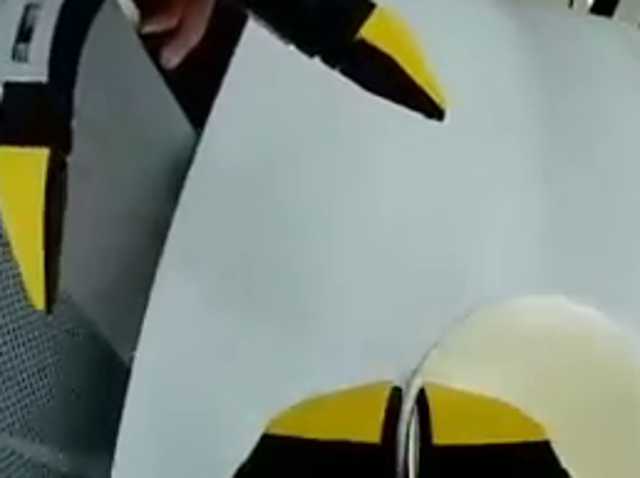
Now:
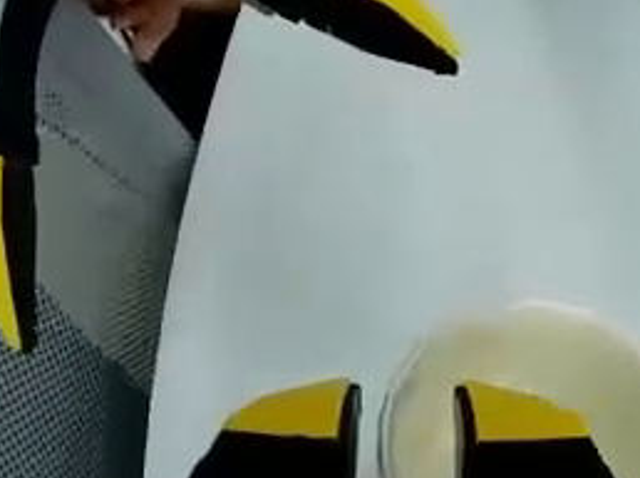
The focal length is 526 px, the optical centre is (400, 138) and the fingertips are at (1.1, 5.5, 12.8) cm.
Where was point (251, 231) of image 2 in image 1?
[240, 225]
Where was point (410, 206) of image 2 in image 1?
[386, 225]
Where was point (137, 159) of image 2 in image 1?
[140, 143]
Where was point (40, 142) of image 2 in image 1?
[73, 133]
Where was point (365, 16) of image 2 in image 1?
[371, 62]
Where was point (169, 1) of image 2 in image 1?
[197, 18]
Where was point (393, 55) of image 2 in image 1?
[390, 97]
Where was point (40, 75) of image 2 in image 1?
[79, 73]
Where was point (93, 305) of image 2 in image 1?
[88, 275]
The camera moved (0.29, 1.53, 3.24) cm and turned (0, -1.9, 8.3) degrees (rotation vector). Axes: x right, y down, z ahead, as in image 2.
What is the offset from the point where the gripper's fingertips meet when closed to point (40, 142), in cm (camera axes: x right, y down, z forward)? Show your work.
In image 1: (73, 133)
Lens distortion: too large to triangulate
Depth by eye ~ 20.8 cm
Right of the camera ~ -17.2 cm
Down from the camera ~ 0.2 cm
Offset = (right, down, depth) - fingertips = (-17.2, 0.2, 20.8) - (1.1, 5.5, 12.8) = (-18.3, -5.3, 8.0) cm
Between the fingers? no
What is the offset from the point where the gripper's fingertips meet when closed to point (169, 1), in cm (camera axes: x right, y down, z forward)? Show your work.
In image 1: (197, 18)
Lens distortion: too large to triangulate
Depth by eye ~ 21.0 cm
Right of the camera ~ -10.2 cm
Down from the camera ~ -6.1 cm
Offset = (right, down, depth) - fingertips = (-10.2, -6.1, 21.0) - (1.1, 5.5, 12.8) = (-11.3, -11.6, 8.2) cm
Between the fingers? no
